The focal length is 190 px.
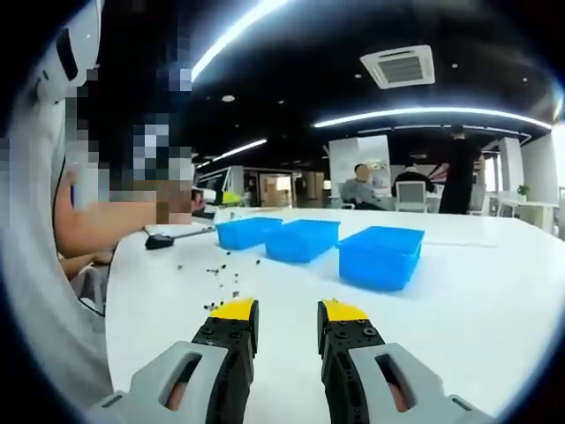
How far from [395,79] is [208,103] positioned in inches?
122.99

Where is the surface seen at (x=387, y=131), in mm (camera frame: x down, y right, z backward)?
(-2153, 2617, -4046)

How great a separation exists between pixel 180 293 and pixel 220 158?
484.3 cm

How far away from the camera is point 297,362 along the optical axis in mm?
118

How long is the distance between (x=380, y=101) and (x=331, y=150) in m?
1.95

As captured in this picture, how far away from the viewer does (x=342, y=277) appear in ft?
0.88

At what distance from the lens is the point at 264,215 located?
1.04m

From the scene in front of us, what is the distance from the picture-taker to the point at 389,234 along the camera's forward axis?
34.3cm

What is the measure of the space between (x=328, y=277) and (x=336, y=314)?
0.20 meters

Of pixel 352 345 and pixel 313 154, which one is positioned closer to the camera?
pixel 352 345

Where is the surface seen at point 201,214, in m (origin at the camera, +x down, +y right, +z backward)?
(0.005, -0.378, -0.762)

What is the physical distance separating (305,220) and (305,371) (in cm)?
42.1

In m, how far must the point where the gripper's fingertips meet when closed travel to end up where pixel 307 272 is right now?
0.18

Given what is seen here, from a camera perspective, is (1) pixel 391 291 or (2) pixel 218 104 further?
(2) pixel 218 104

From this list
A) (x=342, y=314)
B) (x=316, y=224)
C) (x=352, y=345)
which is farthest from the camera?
(x=316, y=224)

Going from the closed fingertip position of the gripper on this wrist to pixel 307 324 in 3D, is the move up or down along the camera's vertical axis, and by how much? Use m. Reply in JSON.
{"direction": "down", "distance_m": 0.062}

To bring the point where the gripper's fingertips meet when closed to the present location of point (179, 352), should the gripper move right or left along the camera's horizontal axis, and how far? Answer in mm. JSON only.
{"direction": "left", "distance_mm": 51}

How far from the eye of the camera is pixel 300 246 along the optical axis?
34.4cm

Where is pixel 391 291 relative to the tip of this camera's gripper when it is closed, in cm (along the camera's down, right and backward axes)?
(5.1, 13.0, -8.1)

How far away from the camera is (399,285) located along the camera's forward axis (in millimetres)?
204

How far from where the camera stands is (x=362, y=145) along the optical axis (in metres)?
3.85

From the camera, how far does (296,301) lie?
216 millimetres

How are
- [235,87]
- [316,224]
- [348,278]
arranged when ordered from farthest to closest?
1. [235,87]
2. [316,224]
3. [348,278]

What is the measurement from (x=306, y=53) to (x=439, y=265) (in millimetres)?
2515

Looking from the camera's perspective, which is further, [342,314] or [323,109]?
[323,109]

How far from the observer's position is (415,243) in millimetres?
301

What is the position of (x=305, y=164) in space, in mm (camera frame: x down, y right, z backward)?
(-1200, 458, -4497)
